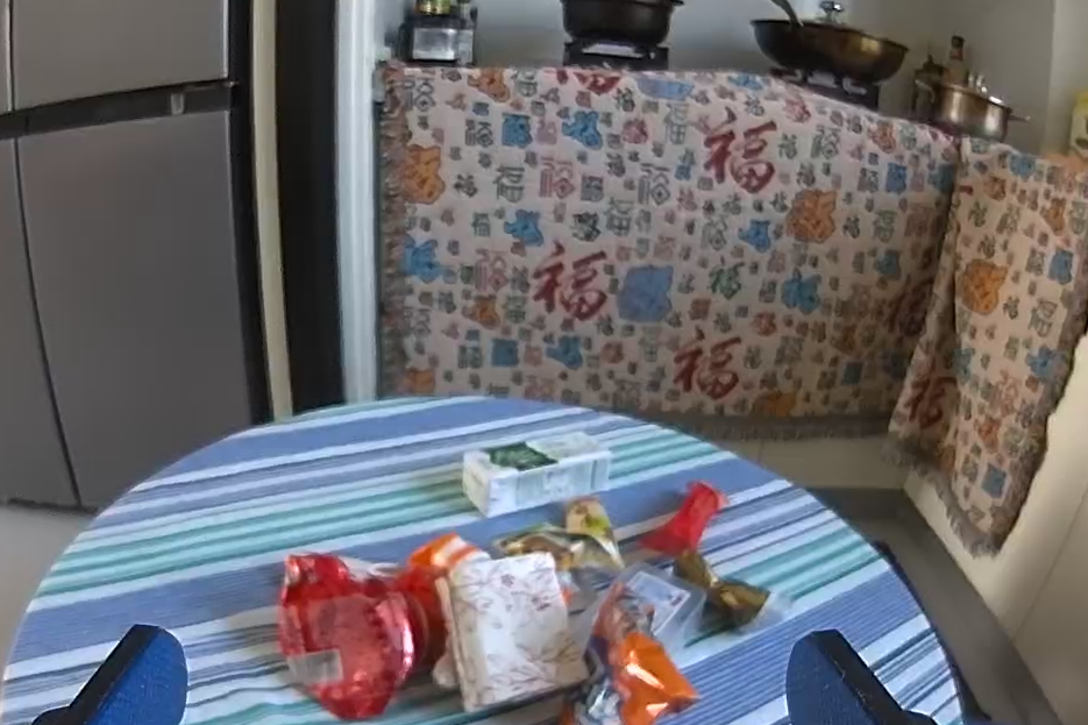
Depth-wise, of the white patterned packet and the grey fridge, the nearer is the white patterned packet.
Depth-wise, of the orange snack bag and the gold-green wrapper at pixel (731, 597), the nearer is the orange snack bag.
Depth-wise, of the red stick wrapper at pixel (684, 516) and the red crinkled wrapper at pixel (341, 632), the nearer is the red crinkled wrapper.
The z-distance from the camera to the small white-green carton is 0.541 m.
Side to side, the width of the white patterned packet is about 0.067 m.
